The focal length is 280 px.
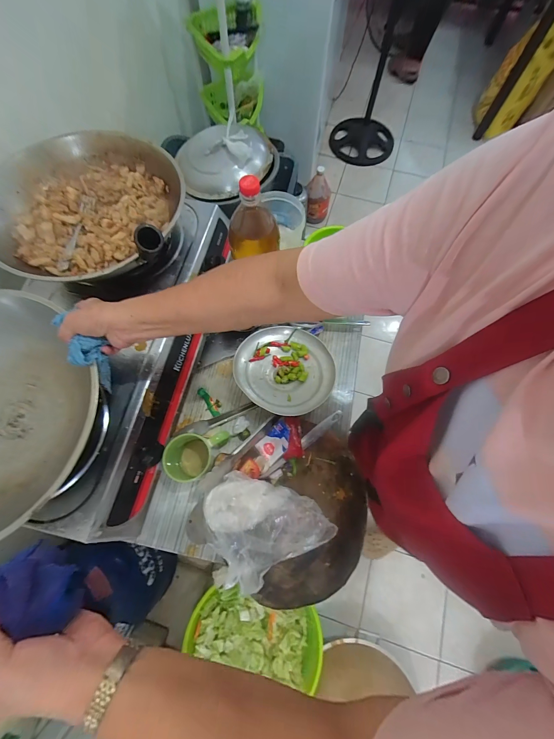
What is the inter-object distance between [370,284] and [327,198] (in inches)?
59.49

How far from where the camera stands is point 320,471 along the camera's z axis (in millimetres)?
539

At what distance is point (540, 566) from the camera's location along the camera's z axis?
169 mm

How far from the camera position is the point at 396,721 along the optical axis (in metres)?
0.20

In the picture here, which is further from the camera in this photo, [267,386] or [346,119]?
[346,119]

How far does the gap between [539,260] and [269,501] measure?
44.9 cm

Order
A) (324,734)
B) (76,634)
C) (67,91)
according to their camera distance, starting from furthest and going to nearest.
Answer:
1. (67,91)
2. (76,634)
3. (324,734)

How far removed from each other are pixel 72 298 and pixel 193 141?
581 mm

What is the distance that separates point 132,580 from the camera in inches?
32.51

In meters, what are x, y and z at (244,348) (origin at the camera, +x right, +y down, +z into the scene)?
(-0.071, -0.045, 0.618)

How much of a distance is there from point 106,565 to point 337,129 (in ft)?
7.83

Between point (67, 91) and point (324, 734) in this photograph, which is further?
point (67, 91)

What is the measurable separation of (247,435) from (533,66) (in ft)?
7.50

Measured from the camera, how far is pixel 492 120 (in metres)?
1.65

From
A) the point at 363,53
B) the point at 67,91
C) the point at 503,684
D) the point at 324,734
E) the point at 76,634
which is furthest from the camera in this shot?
the point at 363,53

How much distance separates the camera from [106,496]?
0.46m

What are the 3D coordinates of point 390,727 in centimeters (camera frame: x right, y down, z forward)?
(7.7, 24.3, 19.3)

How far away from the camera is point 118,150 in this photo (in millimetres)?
584

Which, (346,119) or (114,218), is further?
(346,119)

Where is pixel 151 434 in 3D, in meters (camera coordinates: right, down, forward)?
(-0.228, 0.117, 0.515)

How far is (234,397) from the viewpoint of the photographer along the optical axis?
0.62m

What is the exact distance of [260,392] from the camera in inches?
22.71

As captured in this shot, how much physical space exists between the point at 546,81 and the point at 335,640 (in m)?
2.80
